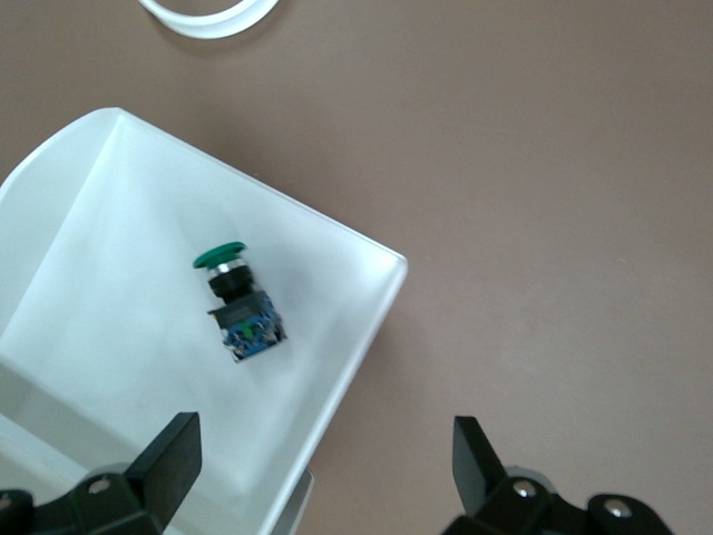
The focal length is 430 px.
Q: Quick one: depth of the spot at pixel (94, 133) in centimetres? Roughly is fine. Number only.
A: 33
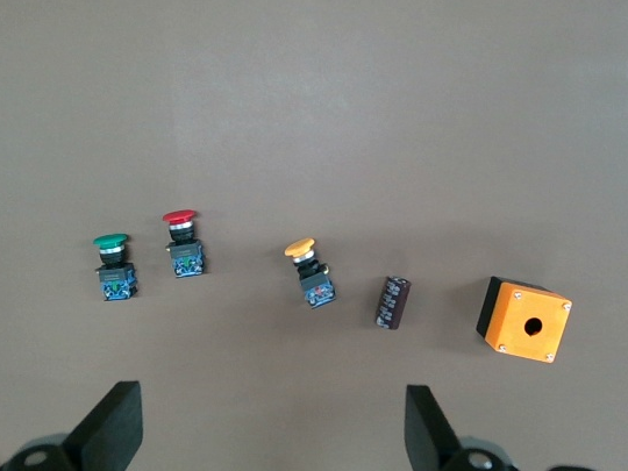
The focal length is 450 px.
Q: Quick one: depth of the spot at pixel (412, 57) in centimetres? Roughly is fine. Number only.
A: 53
